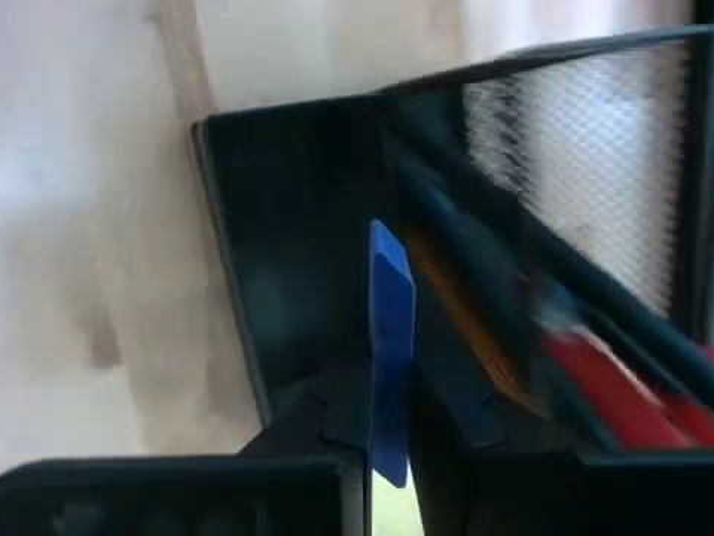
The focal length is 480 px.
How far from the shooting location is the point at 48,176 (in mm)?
153

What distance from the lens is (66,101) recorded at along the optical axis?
0.152 meters

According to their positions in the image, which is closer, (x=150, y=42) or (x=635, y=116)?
(x=150, y=42)

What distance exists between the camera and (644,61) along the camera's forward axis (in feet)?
0.802

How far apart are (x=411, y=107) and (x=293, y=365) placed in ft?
0.367

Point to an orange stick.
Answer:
[472,335]

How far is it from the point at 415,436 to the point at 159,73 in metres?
0.144

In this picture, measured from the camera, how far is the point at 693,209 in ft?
0.850

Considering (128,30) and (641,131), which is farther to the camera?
(641,131)

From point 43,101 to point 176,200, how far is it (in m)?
0.049

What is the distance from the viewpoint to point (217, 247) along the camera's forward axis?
0.178 metres

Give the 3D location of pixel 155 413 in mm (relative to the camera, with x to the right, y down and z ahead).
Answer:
(-75, 54, 179)

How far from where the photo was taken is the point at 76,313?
6.41 inches

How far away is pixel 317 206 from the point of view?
0.187 meters

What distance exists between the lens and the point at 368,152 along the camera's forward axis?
19.1cm

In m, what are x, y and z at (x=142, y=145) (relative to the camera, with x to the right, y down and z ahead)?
(-0.073, -0.042, 0.163)

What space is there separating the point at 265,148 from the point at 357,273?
0.060 m
